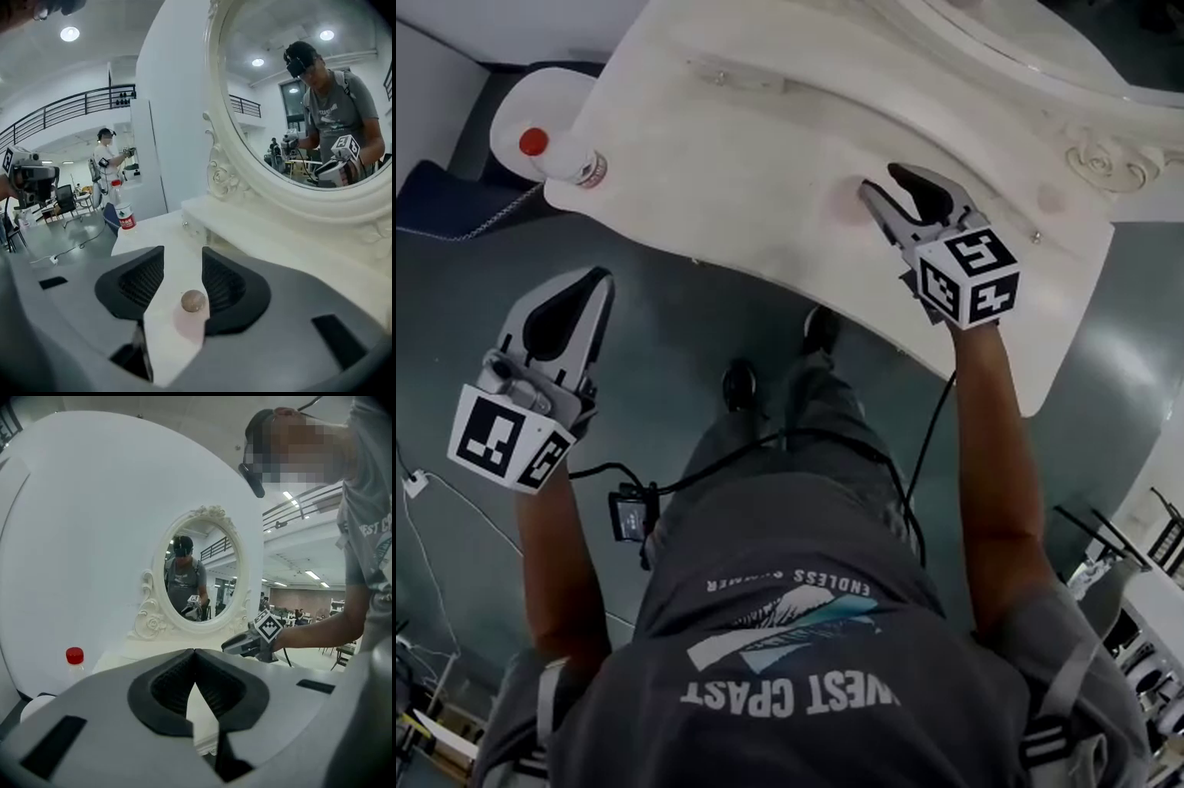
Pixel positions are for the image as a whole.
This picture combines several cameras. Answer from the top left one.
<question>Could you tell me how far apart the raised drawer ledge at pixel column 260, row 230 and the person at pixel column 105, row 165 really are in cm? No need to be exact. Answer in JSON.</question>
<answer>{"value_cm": 183}</answer>
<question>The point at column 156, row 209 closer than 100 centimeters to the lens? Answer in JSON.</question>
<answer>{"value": false}</answer>
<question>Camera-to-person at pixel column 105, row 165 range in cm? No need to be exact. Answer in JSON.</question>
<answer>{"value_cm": 131}</answer>
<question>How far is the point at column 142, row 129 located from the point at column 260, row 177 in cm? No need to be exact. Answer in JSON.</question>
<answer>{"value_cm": 151}</answer>
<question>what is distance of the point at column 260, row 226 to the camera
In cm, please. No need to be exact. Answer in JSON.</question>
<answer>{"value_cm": 26}</answer>
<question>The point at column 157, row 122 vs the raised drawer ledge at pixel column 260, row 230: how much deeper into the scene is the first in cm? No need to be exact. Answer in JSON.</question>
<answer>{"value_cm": 77}</answer>
